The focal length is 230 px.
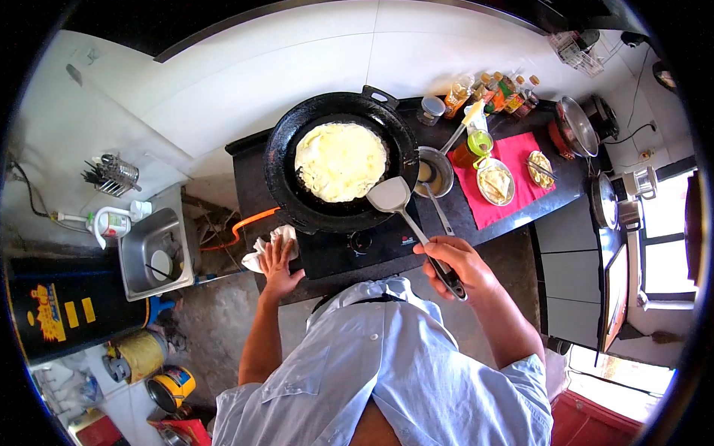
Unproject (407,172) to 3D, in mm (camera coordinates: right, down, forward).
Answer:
(121, -120, 532)

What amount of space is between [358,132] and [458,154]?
370 millimetres

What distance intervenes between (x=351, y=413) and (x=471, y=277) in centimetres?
23.8

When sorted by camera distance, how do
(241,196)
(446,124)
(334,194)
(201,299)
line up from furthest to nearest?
1. (201,299)
2. (446,124)
3. (241,196)
4. (334,194)

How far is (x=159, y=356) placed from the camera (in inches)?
37.37

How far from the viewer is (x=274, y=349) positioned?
0.443m

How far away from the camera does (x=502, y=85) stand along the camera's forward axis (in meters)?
0.585

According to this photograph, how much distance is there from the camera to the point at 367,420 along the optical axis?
0.166 metres

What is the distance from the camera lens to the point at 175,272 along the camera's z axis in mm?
782

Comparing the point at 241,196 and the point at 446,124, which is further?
the point at 446,124

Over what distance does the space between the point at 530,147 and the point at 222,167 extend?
4.292 ft

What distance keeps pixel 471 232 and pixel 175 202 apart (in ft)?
3.527

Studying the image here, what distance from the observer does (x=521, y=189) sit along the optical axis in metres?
0.742

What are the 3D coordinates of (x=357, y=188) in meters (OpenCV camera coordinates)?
(0.002, -0.083, 0.550)

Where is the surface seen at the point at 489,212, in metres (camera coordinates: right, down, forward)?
(0.459, -0.039, 0.711)

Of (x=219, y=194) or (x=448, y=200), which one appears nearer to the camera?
(x=448, y=200)

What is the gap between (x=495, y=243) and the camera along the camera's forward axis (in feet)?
5.059

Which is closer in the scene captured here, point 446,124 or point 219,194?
point 446,124

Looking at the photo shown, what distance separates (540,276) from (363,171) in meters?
1.833

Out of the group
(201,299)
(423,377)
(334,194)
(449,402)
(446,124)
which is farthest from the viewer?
(201,299)

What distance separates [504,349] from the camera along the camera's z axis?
0.297m

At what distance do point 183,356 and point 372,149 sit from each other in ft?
6.215

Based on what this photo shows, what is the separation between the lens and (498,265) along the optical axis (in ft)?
5.014
